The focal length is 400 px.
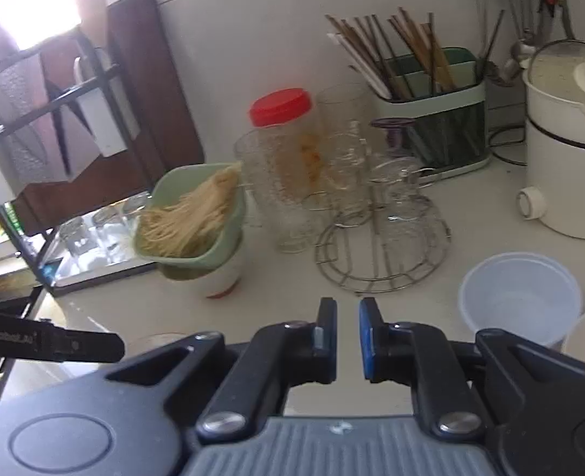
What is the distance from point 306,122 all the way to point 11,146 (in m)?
0.45

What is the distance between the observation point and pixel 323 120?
1.770 feet

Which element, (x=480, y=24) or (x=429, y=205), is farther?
(x=480, y=24)

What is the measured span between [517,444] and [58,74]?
1.913ft

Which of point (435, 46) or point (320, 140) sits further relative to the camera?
point (320, 140)

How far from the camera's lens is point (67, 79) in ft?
1.48

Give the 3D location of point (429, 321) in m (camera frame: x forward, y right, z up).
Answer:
(0.393, 0.140, -0.089)

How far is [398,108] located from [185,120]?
1.018 ft

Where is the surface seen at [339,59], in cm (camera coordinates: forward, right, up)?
(56.8, 6.7, 27.3)

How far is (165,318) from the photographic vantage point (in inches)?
20.24

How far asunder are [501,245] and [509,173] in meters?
0.17

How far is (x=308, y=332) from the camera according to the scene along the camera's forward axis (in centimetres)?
10.3

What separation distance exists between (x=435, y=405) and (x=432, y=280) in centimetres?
39.9

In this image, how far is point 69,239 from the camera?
2.061 feet

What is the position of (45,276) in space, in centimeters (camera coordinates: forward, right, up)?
(61.4, -44.3, -7.5)

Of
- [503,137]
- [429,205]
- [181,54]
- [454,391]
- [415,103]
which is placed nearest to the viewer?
[454,391]

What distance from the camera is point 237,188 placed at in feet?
1.47

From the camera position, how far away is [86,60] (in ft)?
1.39

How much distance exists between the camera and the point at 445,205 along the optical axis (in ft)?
1.73

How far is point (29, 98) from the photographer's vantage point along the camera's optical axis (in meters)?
0.43

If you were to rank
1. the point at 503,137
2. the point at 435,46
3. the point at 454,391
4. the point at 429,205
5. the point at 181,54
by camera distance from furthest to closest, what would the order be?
the point at 503,137, the point at 181,54, the point at 435,46, the point at 429,205, the point at 454,391

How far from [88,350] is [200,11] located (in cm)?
51.5

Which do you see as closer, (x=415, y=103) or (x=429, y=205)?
(x=429, y=205)
